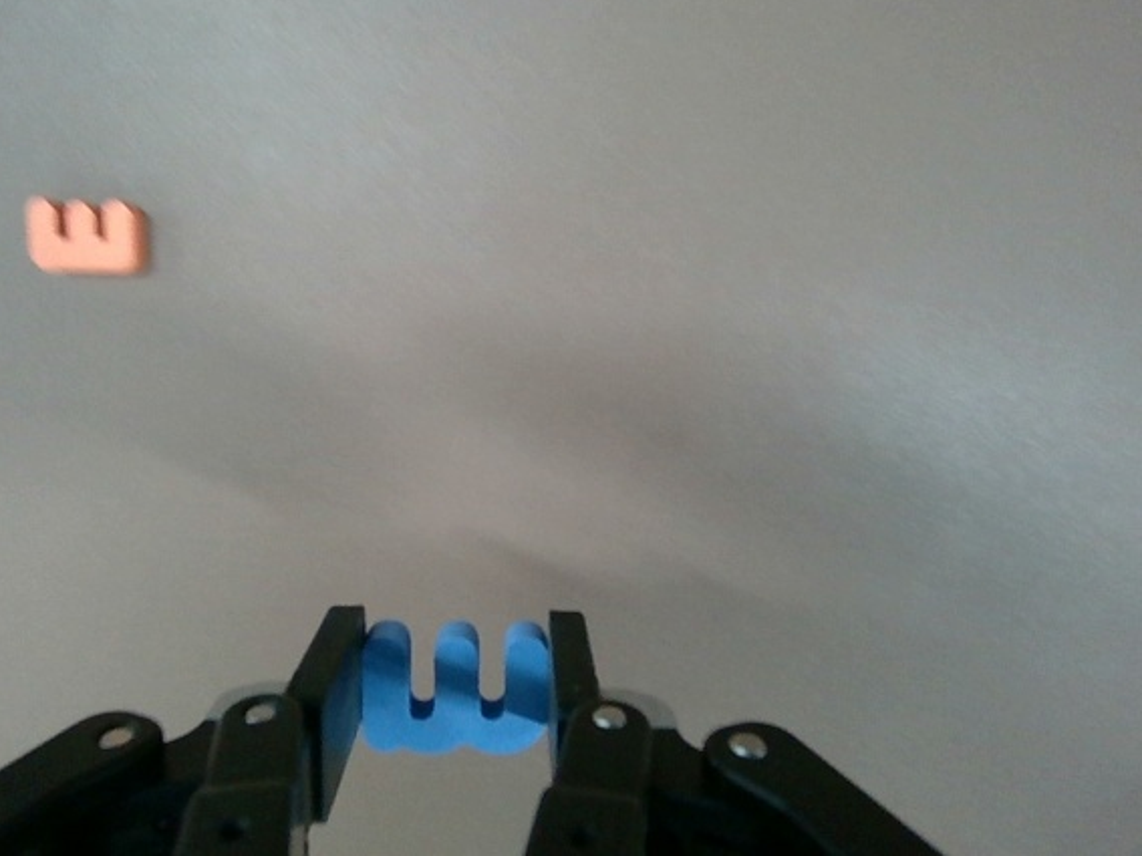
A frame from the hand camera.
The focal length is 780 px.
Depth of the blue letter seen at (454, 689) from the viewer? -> Maybe 15.1 cm.
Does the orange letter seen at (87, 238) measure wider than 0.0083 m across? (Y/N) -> Y
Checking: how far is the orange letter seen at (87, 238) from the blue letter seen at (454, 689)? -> Roughly 17.3 cm.
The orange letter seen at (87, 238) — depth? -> 23.1 cm from the camera.
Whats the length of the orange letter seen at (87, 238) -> Maybe 3.6 cm.
